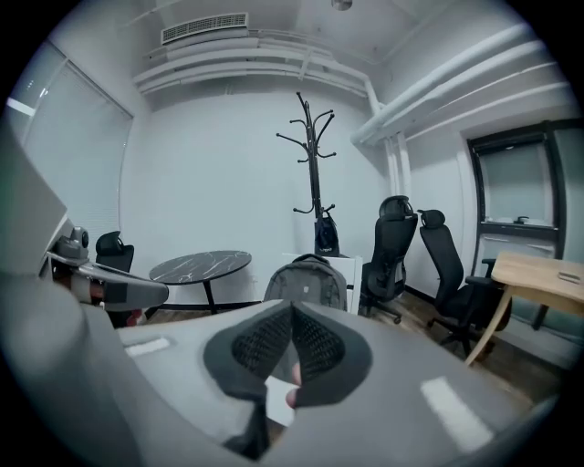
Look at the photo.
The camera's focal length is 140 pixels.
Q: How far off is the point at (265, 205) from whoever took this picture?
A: 143.6 centimetres
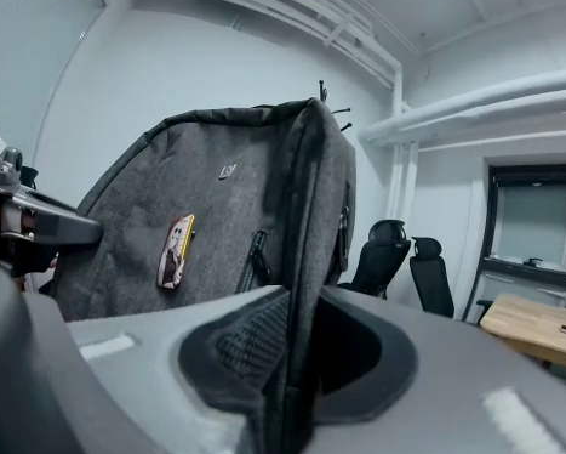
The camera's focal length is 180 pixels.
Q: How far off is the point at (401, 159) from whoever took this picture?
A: 159.9 centimetres
